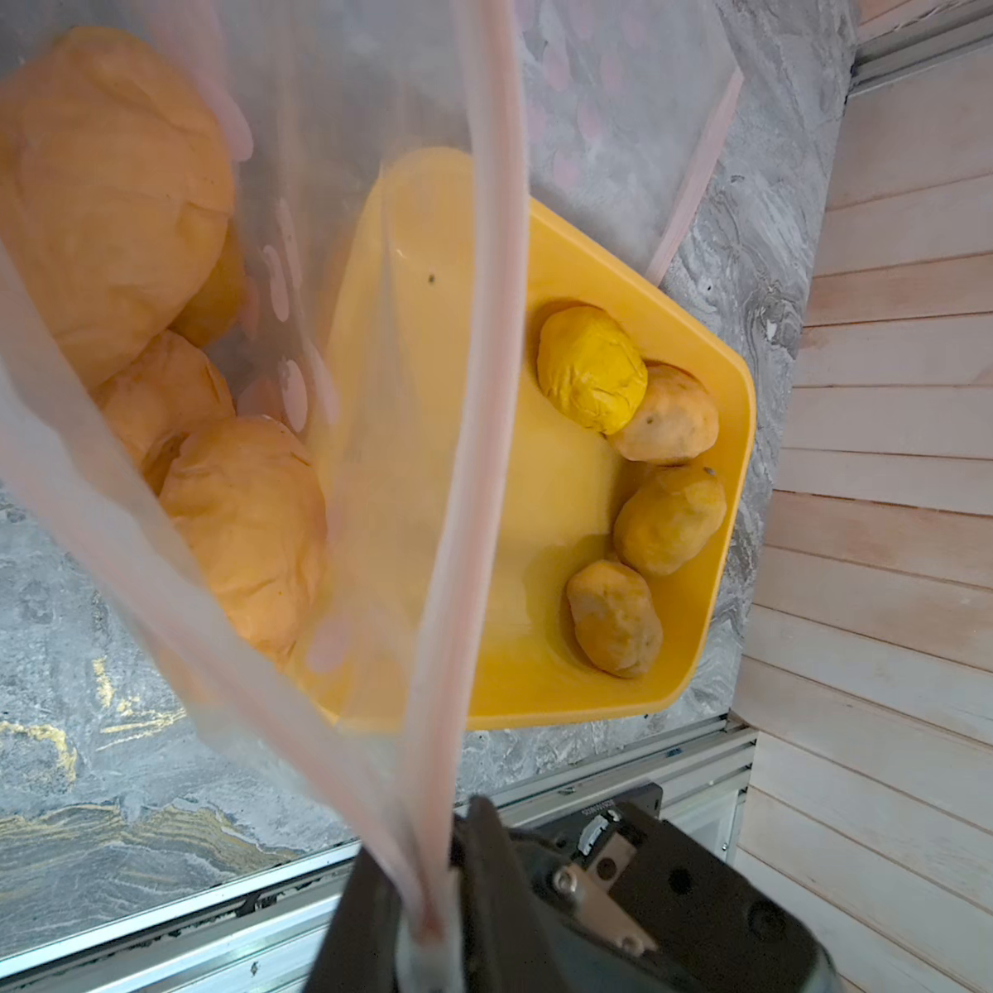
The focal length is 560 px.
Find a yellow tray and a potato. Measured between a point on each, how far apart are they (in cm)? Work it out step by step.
Yellow tray: pixel (573, 484), depth: about 41.0 cm
Potato: pixel (672, 429), depth: about 38.5 cm
Difference in the image plane: about 7.2 cm
Depth difference = 41.0 - 38.5 = 2.5 cm
Total distance = sqrt(difference in the image plane^2 + depth difference^2) = sqrt(7.2^2 + 2.5^2) = 7.6 cm
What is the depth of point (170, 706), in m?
0.271
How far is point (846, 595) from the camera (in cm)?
61.2
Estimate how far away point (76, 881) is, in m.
0.260
